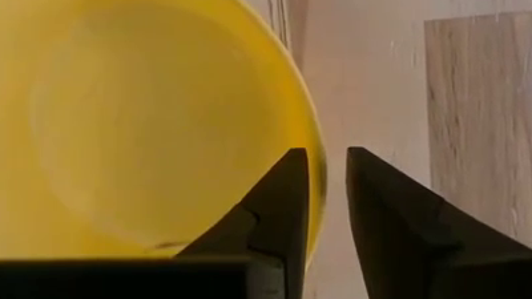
How far left/right must the TCP travel to sit in line with the yellow bowl seen at <97, 102>? Measure in millimeters. -> 78 mm left.
Going 30 mm along the direction the fingers point: short of the yellow bowl seen at <97, 102> still? True or false? -> True.
